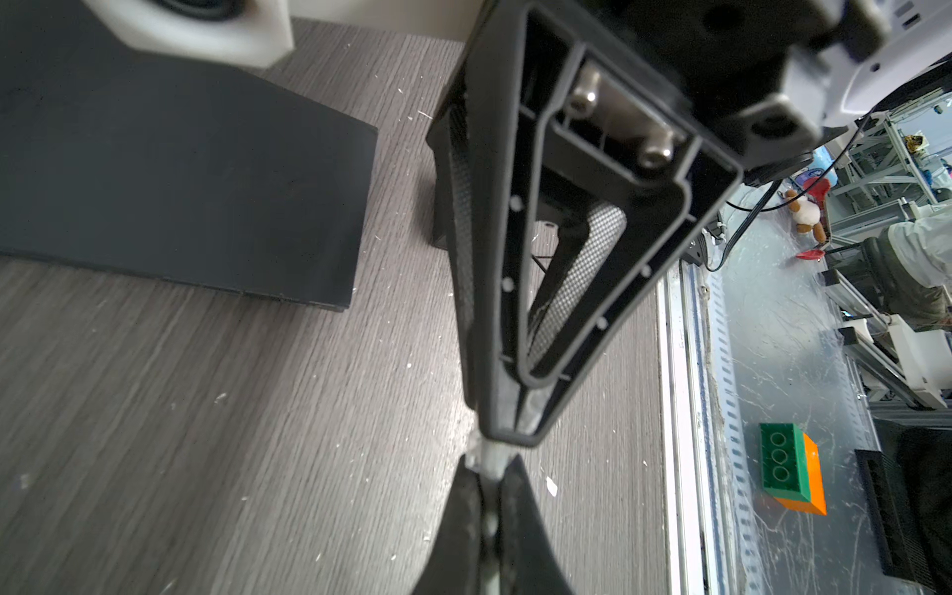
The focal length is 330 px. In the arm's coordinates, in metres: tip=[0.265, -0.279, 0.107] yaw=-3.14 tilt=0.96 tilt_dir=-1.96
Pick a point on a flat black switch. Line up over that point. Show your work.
Flat black switch: at (180, 180)
Where the gripper would land: (394, 458)
Gap right in the picture: about -0.107 m
Gap up in the picture: about 0.101 m
Picture right, in the arm's axes = (cos(yaw), sin(yaw)) = (cos(-3.14), sin(-3.14)) = (-1.000, -0.002)
Picture up, in the arm's axes = (-sin(yaw), cos(yaw)) = (0.002, -1.000)
Move = gap right * picture right + gap up * picture up = -0.107 * (-1.000, -0.002) + 0.101 * (0.002, -1.000) = (0.107, -0.101) m
Goal = tip + move = (0.265, -0.279) + (0.107, -0.101) = (0.372, -0.380) m
Length of the move = sqrt(0.107^2 + (-0.101)^2) = 0.147 m
Lined up before the move (within 0.02 m)? 0.147 >= 0.02, so no
